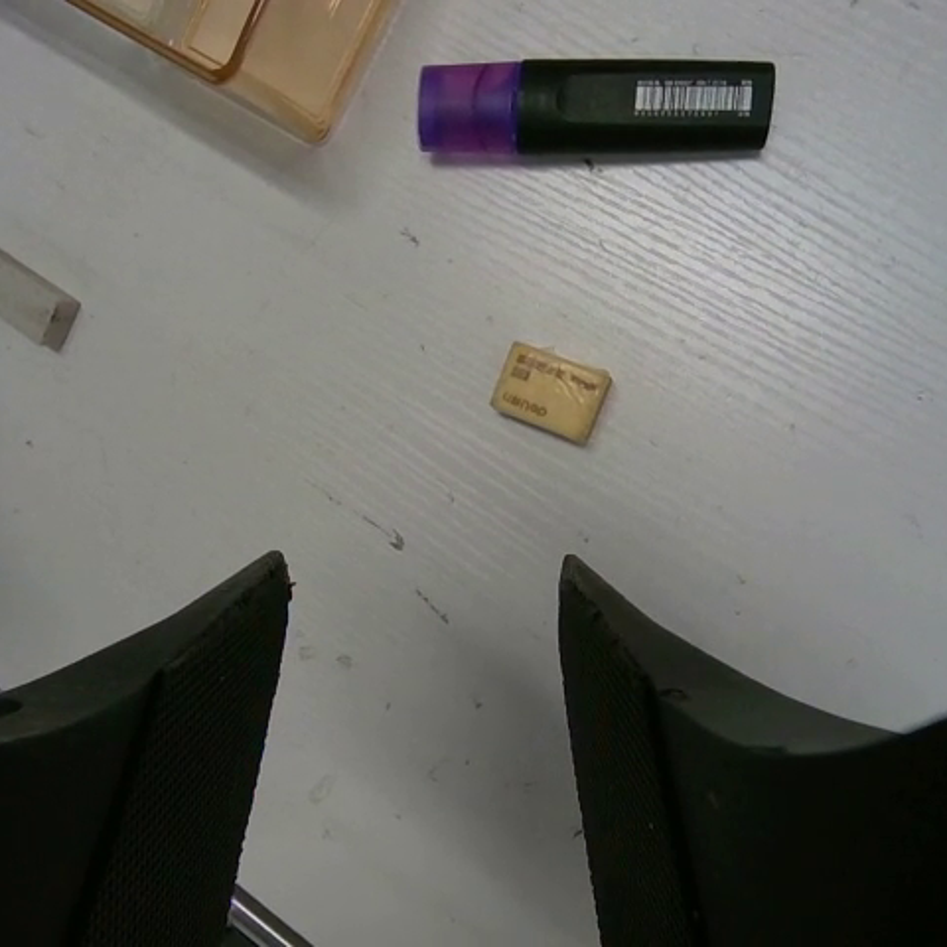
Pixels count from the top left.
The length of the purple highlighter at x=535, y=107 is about 10.5 cm.
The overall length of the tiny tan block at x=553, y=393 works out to 3.2 cm.
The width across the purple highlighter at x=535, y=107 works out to 2.5 cm.
